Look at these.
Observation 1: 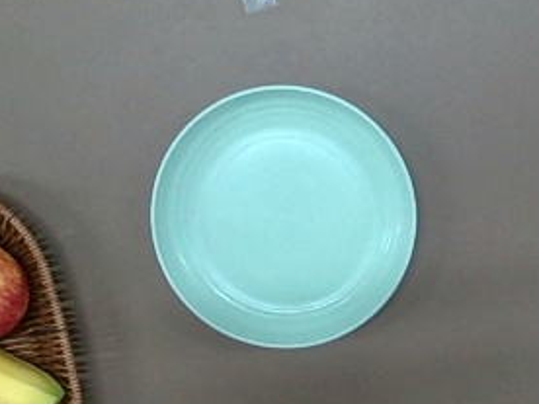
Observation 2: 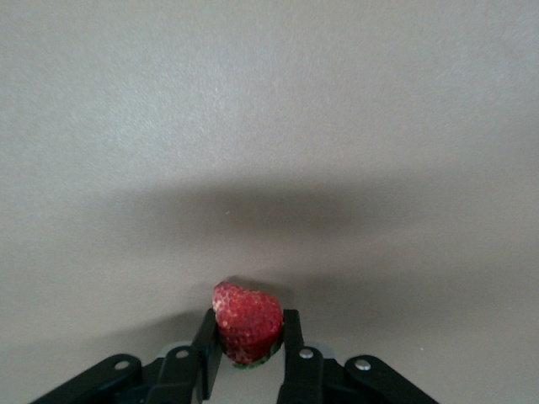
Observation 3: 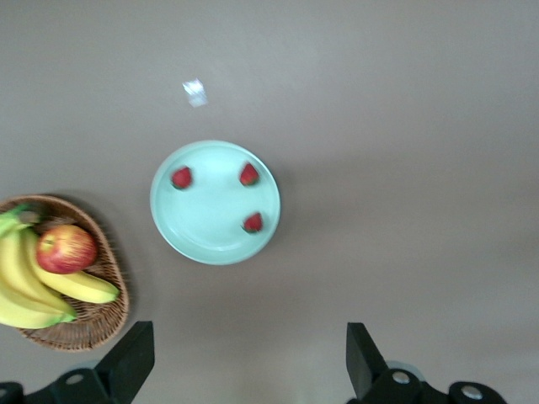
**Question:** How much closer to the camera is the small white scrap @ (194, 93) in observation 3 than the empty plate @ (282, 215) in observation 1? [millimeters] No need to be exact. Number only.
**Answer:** 99

